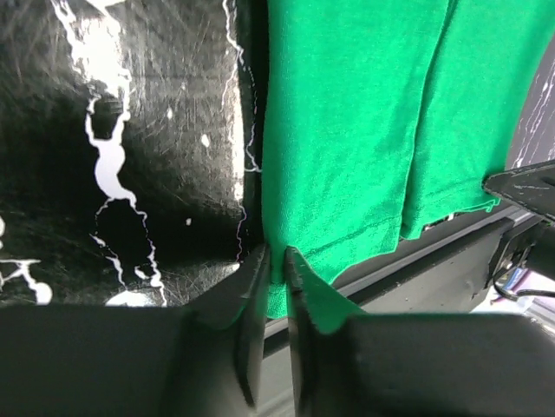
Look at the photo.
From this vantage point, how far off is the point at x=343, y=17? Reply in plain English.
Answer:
Roughly 4.8 inches from the viewpoint.
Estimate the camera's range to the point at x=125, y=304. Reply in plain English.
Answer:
Depth: 4.7 inches.
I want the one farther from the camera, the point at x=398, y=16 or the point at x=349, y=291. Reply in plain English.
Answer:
The more distant is the point at x=349, y=291.
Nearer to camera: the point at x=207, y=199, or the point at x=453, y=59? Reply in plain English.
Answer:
The point at x=207, y=199 is nearer.
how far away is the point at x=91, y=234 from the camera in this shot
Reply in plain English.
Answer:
About 4.1 inches from the camera.
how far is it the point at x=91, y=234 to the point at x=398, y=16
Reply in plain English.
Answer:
I'd say 5.6 inches.
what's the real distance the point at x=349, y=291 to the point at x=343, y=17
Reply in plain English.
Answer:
About 6.5 inches.
